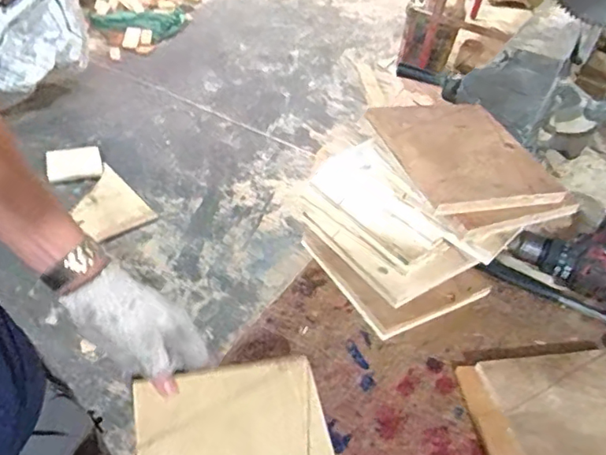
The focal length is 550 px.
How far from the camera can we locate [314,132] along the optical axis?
2217 mm

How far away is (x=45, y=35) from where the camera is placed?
6.563 ft

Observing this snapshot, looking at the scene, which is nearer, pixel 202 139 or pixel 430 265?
pixel 430 265

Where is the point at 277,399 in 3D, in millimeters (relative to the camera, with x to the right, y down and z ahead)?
(-23, 155, 502)

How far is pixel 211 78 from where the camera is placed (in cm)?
241.5

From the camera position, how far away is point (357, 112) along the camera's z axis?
2.332 metres

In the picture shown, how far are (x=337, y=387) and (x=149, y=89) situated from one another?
2009mm

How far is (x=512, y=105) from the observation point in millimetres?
941

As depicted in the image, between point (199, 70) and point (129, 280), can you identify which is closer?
point (129, 280)

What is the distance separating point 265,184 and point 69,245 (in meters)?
1.531

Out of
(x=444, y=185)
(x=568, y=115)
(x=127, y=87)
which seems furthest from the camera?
(x=127, y=87)

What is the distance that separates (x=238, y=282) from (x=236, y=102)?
3.242 ft

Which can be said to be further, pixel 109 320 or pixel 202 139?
pixel 202 139

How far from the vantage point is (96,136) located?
2.020 m

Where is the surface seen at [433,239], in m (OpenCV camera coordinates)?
(0.144, 0.013, 0.629)

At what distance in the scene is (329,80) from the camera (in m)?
2.522

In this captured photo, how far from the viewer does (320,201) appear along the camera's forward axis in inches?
27.37

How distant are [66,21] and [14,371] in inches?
77.50

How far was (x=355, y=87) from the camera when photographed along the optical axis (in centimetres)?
247.0

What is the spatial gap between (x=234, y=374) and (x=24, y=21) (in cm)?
195.6

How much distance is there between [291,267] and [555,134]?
93.9cm

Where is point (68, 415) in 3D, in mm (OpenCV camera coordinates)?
(-236, 190, 542)

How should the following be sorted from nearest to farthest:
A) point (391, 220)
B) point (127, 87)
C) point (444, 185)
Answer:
point (444, 185)
point (391, 220)
point (127, 87)
